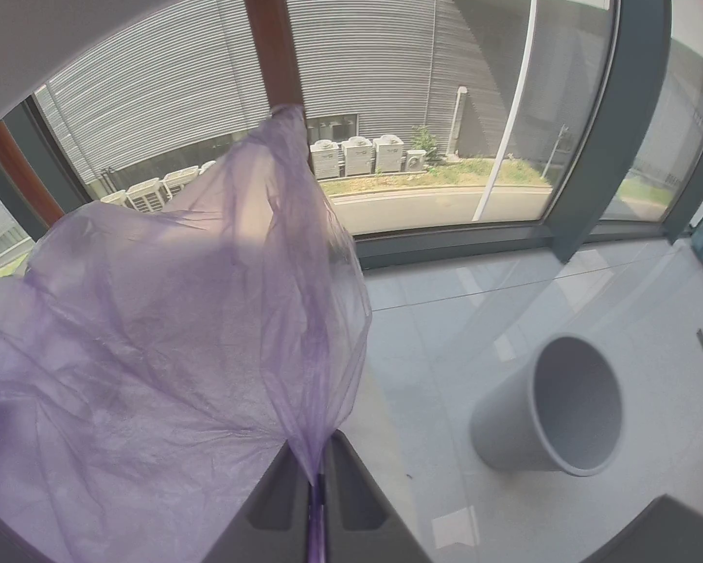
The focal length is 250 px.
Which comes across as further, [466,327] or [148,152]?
[466,327]

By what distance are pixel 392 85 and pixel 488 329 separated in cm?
59.3

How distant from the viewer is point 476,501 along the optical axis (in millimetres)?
369

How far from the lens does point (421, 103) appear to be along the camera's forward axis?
0.477 m

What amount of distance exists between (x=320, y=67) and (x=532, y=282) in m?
0.793

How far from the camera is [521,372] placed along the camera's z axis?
35.6cm

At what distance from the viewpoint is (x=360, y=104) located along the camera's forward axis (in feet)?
1.493

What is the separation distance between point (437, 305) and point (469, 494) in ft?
1.443

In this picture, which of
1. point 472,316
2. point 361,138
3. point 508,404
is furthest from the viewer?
point 472,316

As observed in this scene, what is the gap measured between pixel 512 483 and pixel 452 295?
1.539 feet

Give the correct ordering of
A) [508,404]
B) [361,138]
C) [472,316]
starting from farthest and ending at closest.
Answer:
1. [472,316]
2. [361,138]
3. [508,404]

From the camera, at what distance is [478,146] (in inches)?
23.04

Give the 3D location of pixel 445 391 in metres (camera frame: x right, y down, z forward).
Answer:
(0.210, 0.234, 0.514)

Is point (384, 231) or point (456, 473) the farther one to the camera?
point (384, 231)

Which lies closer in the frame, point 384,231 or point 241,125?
point 241,125

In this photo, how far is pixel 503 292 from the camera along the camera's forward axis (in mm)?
687

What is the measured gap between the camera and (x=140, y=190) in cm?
43.5

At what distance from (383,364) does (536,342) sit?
42.1 cm

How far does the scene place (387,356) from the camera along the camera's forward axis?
0.560 m

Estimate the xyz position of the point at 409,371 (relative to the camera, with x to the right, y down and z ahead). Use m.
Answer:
(0.132, 0.196, 0.540)

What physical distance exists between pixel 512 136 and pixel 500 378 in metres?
0.606

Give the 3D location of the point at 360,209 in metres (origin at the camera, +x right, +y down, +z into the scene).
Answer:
(0.025, -0.189, 0.665)

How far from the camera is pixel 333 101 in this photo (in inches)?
17.22
